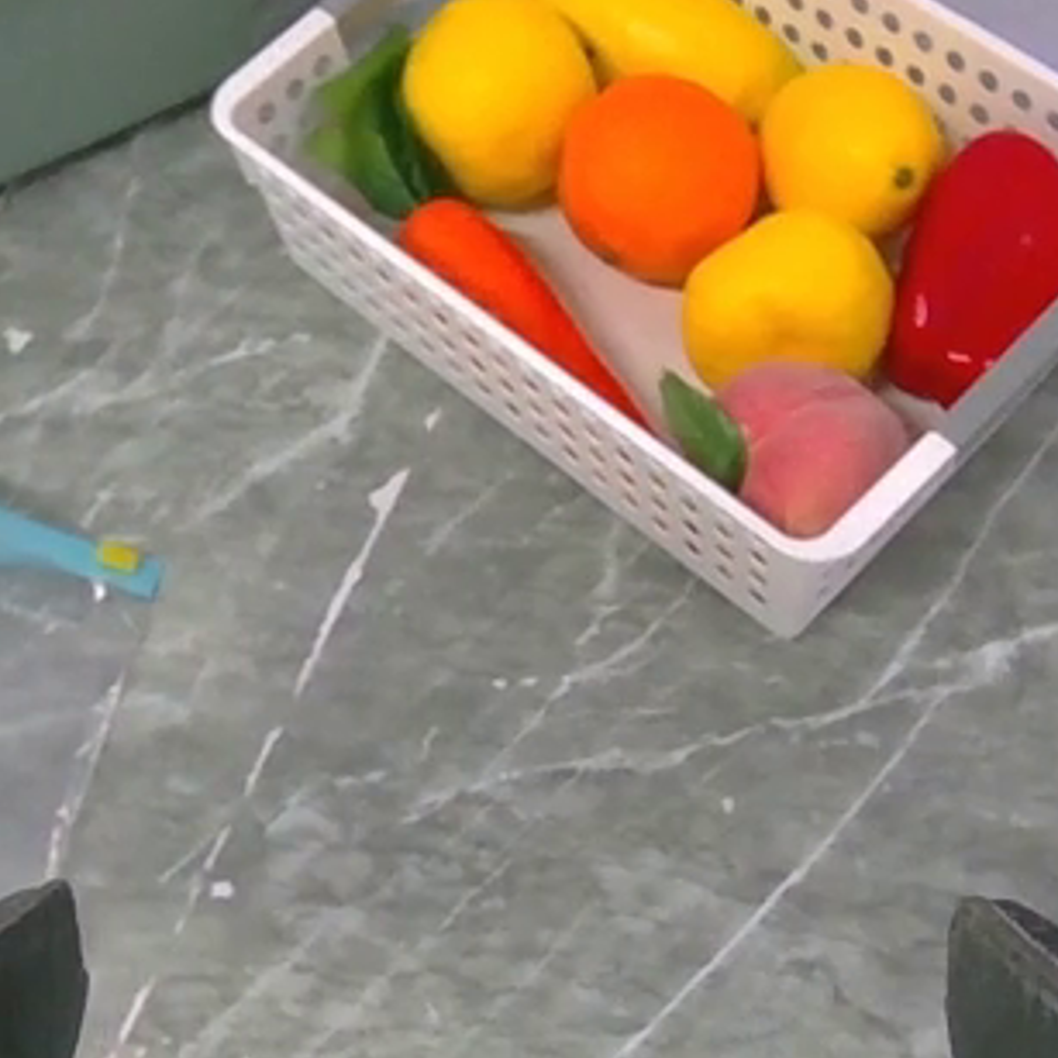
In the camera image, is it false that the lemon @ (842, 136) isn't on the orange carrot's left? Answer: no
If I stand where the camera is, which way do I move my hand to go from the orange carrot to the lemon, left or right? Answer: right
